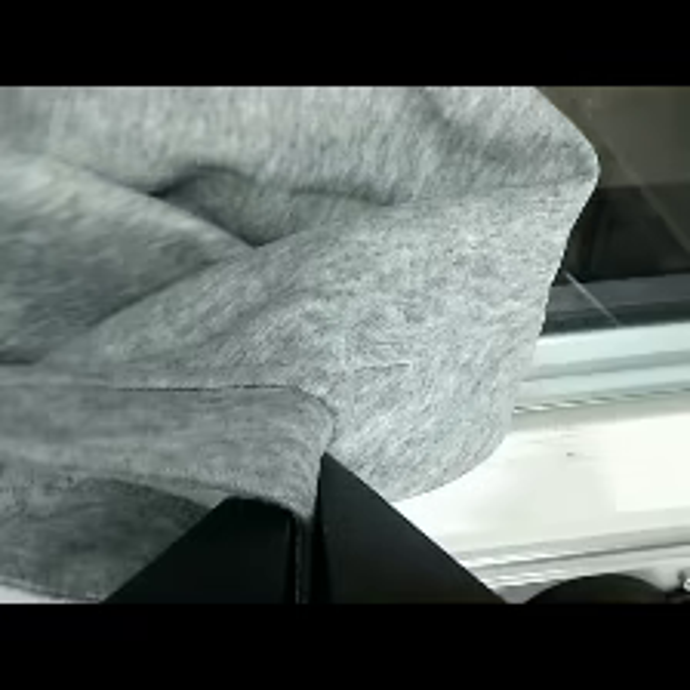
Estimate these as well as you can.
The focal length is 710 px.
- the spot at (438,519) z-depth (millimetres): 355
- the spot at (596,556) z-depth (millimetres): 376
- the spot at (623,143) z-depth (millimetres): 269
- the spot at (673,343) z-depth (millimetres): 319
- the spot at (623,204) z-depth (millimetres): 283
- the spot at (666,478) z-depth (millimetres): 359
